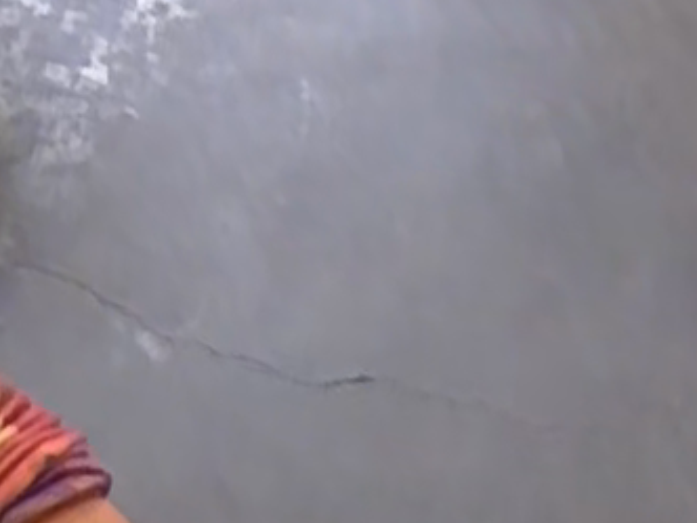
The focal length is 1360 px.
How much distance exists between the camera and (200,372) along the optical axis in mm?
1597

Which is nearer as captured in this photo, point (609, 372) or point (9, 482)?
point (9, 482)

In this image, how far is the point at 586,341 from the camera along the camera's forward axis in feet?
5.832

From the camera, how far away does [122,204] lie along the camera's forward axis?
5.877 feet

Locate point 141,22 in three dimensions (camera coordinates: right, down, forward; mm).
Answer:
(-312, -361, 2028)

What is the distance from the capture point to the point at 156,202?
5.854 ft

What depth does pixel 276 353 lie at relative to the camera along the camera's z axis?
5.448 feet

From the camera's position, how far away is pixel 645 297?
180.9cm

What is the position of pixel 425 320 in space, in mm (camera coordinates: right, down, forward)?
(101, 78, 1847)

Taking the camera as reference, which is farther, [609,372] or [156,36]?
[156,36]

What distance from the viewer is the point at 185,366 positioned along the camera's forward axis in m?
1.586

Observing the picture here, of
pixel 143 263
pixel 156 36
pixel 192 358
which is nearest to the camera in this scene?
pixel 192 358

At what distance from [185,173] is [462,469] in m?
0.526

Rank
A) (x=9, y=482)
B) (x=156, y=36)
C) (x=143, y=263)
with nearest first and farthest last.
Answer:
(x=9, y=482) < (x=143, y=263) < (x=156, y=36)

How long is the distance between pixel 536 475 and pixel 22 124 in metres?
0.839

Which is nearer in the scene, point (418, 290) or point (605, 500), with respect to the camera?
point (605, 500)

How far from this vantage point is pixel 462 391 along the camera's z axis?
1.744 metres

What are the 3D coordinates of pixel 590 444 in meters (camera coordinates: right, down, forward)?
(0.289, 0.218, 1.680)

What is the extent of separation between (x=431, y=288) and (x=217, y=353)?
384 mm

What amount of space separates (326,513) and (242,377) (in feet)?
0.666

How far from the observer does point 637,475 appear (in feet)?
5.404

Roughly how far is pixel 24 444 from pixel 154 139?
149.8 centimetres

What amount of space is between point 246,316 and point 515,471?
37.8 centimetres
